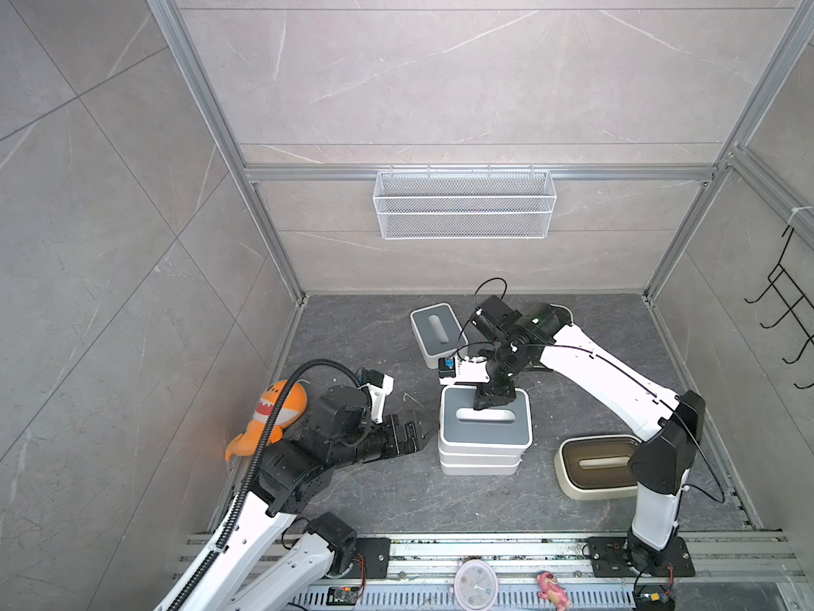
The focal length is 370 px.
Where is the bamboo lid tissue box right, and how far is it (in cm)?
(447, 456), 80.1 cm
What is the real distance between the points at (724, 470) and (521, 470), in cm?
51.1
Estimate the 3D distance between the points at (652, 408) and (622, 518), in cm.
47.1
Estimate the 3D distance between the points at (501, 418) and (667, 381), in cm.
53.5
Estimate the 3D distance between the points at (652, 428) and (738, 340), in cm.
62.5
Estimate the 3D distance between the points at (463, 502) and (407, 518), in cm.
12.4
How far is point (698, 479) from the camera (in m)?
0.857
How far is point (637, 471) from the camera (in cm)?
51.5
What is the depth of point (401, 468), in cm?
87.1
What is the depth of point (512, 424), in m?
0.740
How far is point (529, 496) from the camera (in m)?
0.833
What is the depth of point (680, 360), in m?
1.128
